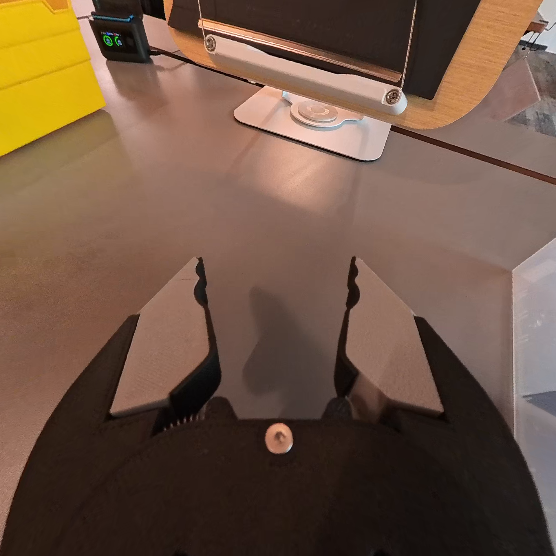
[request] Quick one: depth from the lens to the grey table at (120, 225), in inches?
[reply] 8.7 inches
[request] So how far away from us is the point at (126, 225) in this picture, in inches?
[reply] 8.7 inches
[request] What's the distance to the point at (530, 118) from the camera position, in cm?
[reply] 241.7 centimetres
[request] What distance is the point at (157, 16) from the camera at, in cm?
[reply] 185.2 centimetres
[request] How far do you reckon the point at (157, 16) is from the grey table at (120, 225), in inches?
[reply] 107.3 inches
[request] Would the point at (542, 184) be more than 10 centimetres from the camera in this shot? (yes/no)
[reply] yes
